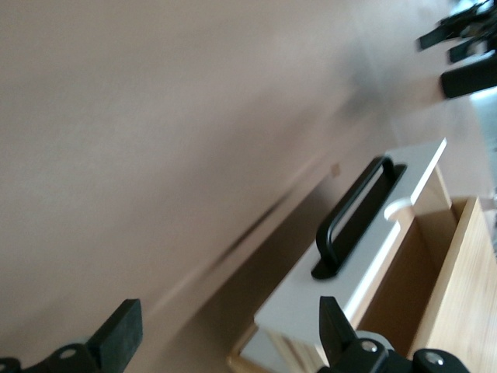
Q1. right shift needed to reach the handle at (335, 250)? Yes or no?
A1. Yes

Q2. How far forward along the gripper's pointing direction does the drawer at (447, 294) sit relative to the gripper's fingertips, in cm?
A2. 14 centimeters

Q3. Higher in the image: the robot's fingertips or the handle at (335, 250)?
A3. The handle at (335, 250)

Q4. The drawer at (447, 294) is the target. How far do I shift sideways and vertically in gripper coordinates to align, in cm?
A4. Right 22 centimeters, down 6 centimeters

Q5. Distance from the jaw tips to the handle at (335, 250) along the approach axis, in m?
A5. 0.12 meters

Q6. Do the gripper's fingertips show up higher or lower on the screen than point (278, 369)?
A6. Higher

